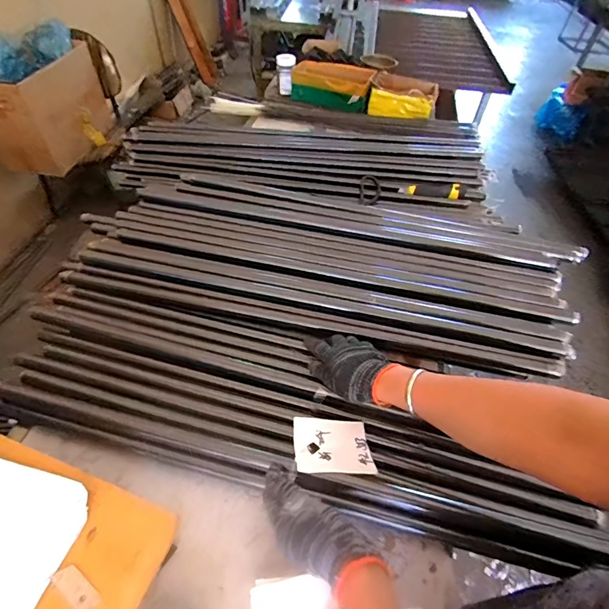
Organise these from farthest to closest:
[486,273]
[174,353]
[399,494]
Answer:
[486,273] > [174,353] > [399,494]

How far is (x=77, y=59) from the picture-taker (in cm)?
163.9

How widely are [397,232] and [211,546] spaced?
0.60 metres

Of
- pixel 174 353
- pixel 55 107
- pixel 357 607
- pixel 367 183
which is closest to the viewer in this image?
pixel 357 607

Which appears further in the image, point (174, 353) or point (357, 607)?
point (174, 353)

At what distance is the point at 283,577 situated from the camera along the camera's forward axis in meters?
0.44

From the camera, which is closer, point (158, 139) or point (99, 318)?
point (99, 318)

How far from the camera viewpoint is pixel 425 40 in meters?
2.01

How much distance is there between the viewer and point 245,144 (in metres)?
1.00

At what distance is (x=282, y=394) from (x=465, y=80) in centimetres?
179.7

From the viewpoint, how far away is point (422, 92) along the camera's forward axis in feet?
4.11

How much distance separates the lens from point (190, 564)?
43.4 cm

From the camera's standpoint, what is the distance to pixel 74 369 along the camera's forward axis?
1.892 feet

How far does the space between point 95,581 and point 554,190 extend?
2926mm

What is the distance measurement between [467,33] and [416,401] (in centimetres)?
216.2

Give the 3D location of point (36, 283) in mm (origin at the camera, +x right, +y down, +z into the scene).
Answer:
(-1274, -99, 1775)

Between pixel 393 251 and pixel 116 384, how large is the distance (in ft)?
1.75

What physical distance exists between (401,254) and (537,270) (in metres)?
0.25

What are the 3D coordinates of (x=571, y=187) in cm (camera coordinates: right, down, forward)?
(168.5, -73.9, 236.1)

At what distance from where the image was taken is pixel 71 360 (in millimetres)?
587

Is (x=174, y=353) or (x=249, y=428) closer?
(x=249, y=428)

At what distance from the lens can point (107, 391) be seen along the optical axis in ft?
1.82

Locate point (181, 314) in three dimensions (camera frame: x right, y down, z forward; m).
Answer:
(-0.214, 0.017, 0.649)
